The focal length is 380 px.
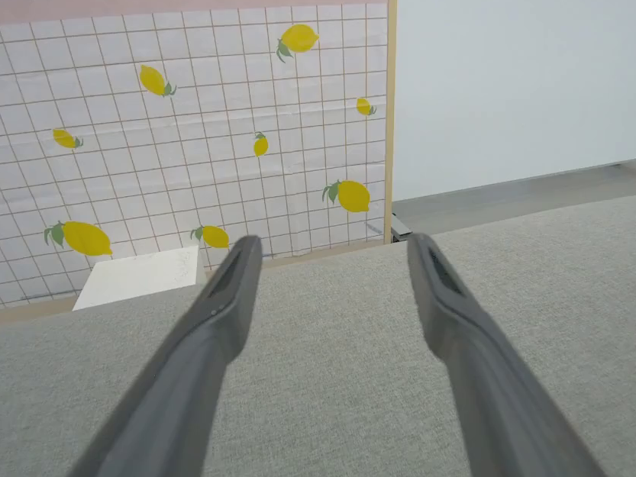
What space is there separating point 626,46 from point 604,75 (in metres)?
0.108

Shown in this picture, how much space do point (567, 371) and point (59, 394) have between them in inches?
13.15

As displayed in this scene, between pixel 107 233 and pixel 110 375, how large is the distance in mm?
614

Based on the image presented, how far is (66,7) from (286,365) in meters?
0.692

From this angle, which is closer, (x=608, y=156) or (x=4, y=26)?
(x=4, y=26)

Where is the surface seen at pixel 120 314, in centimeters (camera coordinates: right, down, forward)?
(-17.4, 6.7, 33.0)

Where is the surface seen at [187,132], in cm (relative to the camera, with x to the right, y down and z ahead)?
(-25.9, -21.1, 72.8)

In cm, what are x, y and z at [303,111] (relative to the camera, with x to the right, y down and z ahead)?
(-3.0, -26.8, 76.7)

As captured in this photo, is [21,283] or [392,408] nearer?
[392,408]

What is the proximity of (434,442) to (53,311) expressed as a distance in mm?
919

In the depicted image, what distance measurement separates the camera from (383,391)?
9.19 inches

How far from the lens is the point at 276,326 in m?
0.294

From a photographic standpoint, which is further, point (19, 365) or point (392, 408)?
point (19, 365)

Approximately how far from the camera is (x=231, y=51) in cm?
67.8

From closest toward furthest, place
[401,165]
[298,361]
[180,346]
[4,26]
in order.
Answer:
[180,346] → [298,361] → [4,26] → [401,165]

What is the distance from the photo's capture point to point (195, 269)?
2.531 feet

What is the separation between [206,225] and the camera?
835 mm

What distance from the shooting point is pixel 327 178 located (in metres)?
0.856

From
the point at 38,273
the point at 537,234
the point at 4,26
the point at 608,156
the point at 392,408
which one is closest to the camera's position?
the point at 392,408

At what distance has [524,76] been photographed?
106.0 cm

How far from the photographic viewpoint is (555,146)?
47.83 inches

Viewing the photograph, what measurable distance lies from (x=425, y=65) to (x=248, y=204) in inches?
23.74

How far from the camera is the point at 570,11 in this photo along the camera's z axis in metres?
0.997
